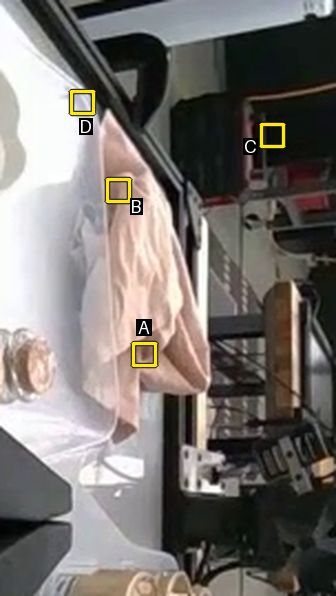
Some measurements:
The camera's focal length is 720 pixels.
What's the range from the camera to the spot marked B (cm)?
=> ~58.6 cm
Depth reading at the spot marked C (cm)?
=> ~393.3 cm
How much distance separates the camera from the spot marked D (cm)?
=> ~62.7 cm
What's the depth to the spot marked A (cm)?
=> ~61.9 cm
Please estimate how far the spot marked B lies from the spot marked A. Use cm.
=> ~13.4 cm
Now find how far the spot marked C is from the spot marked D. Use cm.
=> ~342.3 cm
